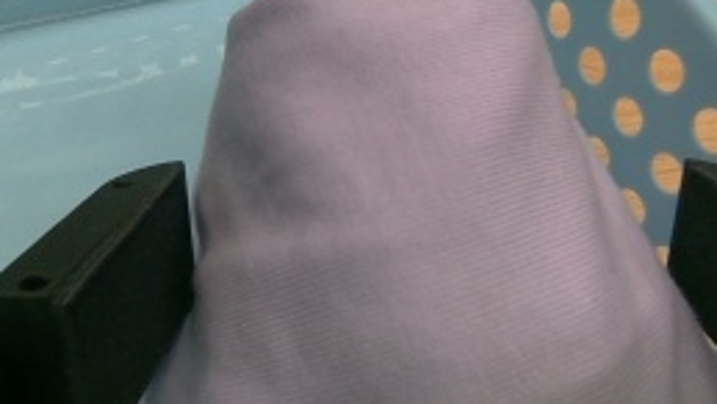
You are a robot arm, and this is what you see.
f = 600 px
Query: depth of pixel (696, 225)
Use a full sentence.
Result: Pixel (696, 225) sits 8.8 cm from the camera.
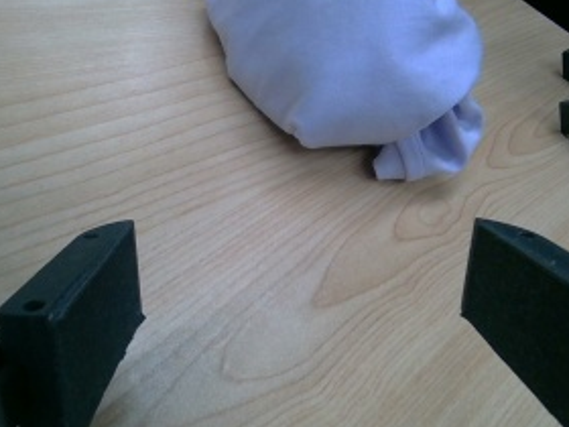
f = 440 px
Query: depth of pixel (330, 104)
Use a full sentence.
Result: Pixel (330, 104) sits 17.3 cm from the camera.
